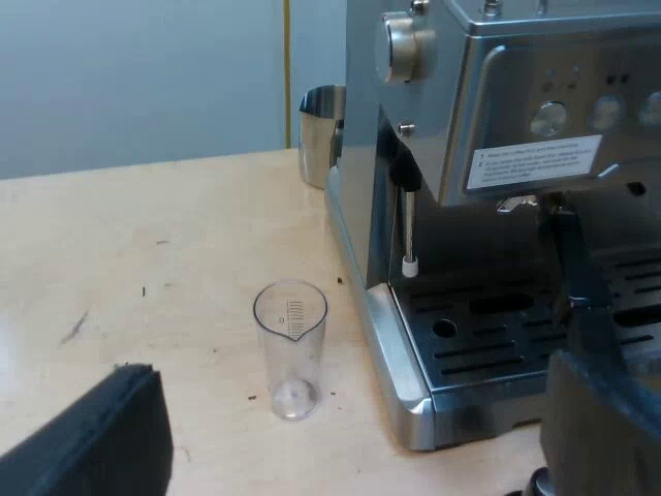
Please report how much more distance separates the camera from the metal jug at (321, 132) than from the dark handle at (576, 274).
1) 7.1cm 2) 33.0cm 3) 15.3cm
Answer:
2
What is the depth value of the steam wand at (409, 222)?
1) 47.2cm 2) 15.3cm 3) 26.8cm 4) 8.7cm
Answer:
1
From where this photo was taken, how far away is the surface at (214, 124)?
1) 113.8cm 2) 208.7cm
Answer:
1
